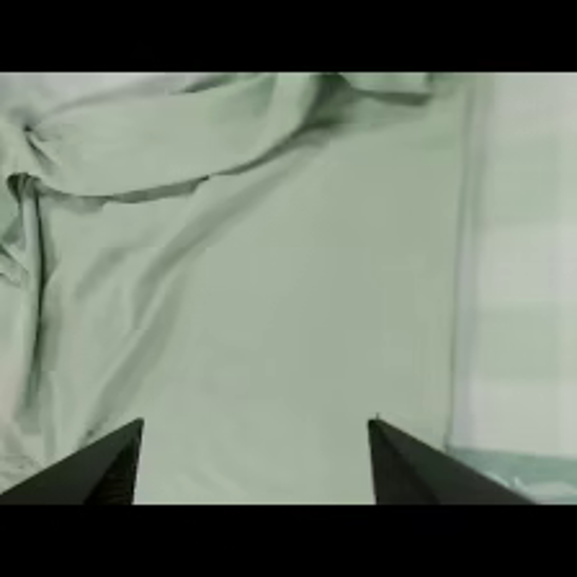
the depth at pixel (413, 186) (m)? Approx. 0.310 meters
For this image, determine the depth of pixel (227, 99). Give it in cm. Approx. 37.8 centimeters
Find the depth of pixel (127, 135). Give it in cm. Approx. 45.0 centimeters
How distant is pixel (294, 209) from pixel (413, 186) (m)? Approx. 0.079 meters
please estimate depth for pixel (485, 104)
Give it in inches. Approx. 10.9 inches
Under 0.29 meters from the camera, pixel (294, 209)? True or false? False
